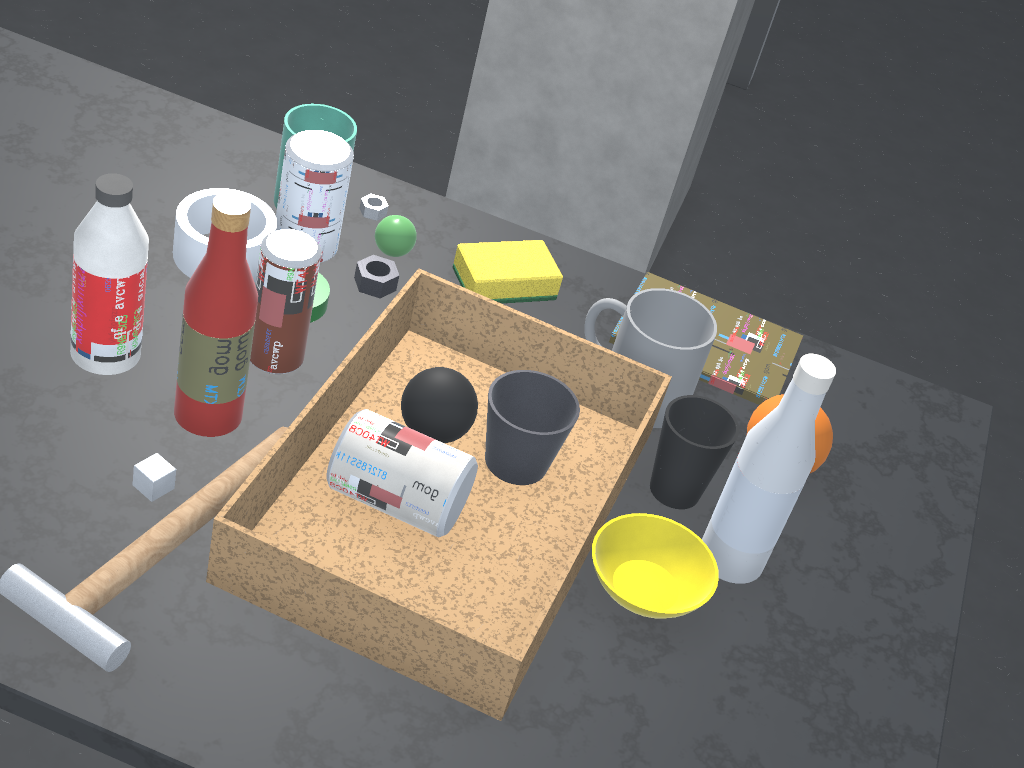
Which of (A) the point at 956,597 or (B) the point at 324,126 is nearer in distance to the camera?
(A) the point at 956,597

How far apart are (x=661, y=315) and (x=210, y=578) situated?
519mm

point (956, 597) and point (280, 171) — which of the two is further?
point (280, 171)

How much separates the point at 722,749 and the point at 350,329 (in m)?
0.545

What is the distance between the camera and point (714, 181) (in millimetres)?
3110

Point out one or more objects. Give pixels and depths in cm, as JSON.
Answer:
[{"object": "hammer", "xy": [123, 569], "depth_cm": 121.5}, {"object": "bottle", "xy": [768, 476], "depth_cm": 129.0}]

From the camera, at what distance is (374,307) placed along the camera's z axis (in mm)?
1549

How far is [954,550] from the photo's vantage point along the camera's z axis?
146.5 centimetres

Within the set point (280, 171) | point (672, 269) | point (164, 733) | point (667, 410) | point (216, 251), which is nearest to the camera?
point (164, 733)

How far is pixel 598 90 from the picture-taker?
8.406ft

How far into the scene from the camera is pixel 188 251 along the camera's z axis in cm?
150.6

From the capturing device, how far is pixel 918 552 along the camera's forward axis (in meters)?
1.453

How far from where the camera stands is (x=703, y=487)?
1413 millimetres

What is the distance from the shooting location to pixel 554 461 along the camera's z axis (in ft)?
4.713

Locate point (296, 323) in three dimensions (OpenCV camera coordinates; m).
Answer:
(-0.193, -0.054, 1.408)

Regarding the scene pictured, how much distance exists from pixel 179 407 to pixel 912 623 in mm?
669

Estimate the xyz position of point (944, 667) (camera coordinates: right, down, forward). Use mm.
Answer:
(372, 244, 1354)

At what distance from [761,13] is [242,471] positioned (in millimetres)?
2273
